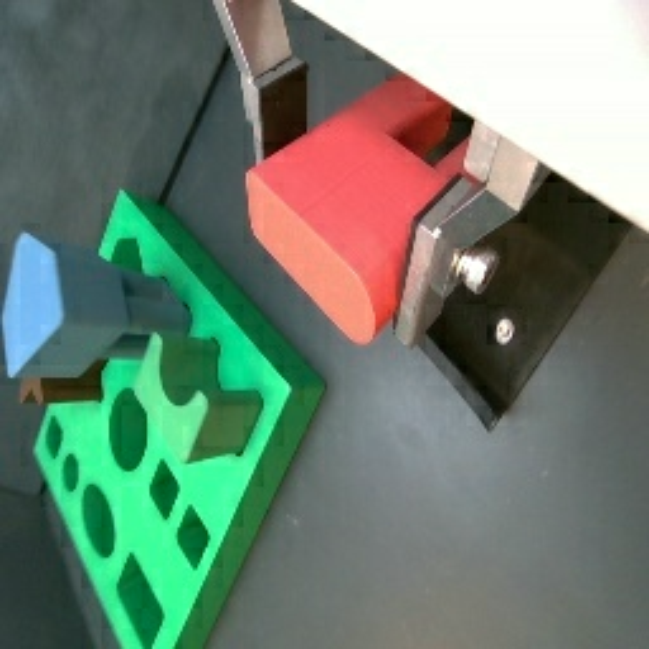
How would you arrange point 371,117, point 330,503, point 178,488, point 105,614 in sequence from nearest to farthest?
point 371,117 → point 330,503 → point 178,488 → point 105,614

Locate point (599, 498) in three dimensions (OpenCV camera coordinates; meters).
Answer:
(0.155, 0.071, 0.216)

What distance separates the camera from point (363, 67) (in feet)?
0.987

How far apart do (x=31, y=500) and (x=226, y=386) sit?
0.361 m

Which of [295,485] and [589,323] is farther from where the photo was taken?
[295,485]

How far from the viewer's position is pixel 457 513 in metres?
0.251

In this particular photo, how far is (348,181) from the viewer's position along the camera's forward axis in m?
0.147

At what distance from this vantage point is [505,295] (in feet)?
0.780

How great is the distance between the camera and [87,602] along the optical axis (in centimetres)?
42.8

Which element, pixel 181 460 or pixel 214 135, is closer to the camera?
pixel 181 460

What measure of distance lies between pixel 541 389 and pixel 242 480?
0.640 feet

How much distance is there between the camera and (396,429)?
0.898 ft

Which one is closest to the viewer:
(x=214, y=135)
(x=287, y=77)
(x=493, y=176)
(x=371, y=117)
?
(x=493, y=176)

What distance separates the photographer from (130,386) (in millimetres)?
338

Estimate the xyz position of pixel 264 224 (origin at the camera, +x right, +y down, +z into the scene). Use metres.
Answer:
(-0.020, -0.030, 0.154)

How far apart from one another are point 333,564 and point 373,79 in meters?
0.272

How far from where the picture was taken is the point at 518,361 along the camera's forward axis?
23.2cm

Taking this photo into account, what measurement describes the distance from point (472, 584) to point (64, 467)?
0.369m

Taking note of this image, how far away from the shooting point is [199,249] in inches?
14.24

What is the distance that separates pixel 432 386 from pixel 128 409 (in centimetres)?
26.9

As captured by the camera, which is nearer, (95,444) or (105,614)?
(95,444)

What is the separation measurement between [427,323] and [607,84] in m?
0.080

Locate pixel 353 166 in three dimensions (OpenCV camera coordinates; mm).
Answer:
(14, -46, 152)
